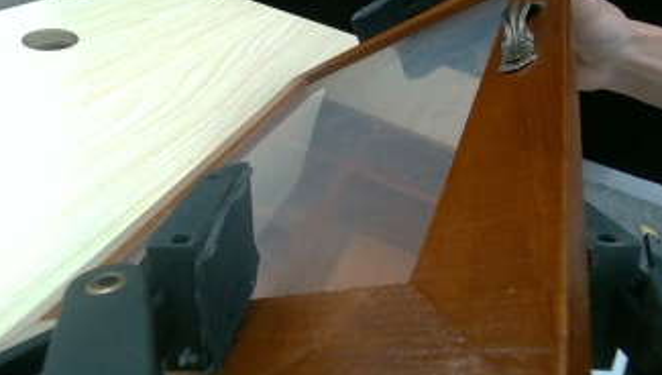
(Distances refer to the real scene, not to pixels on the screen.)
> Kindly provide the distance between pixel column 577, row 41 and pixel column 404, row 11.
13 cm
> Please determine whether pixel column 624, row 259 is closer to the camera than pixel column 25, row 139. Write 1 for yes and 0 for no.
1
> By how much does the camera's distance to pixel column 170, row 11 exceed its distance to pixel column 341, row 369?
47 cm
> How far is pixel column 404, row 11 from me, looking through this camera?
32 cm
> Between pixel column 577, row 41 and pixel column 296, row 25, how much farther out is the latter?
25 cm
